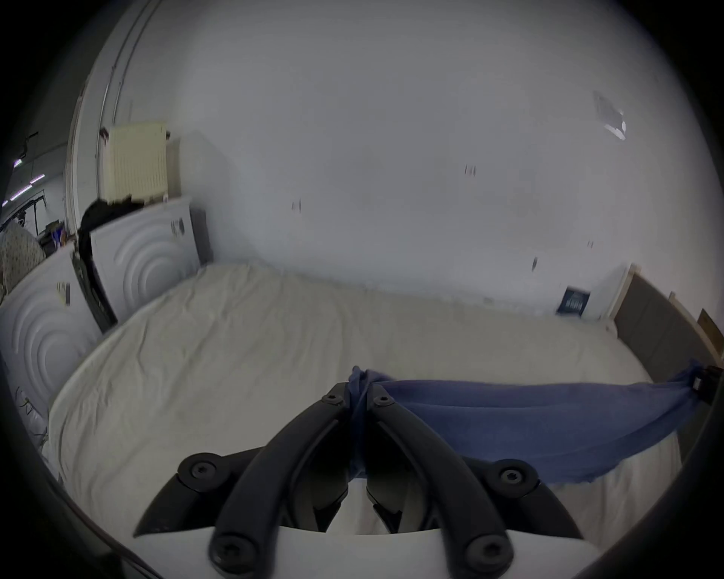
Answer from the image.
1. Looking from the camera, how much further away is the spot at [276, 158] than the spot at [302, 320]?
6.4 inches.
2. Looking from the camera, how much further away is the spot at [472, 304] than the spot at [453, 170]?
3.9 inches.
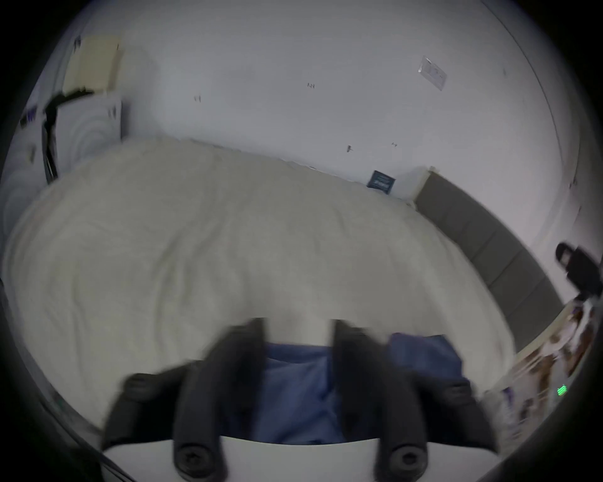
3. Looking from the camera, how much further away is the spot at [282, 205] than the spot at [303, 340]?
11.0 inches.
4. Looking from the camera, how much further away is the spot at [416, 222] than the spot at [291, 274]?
17.2 inches.
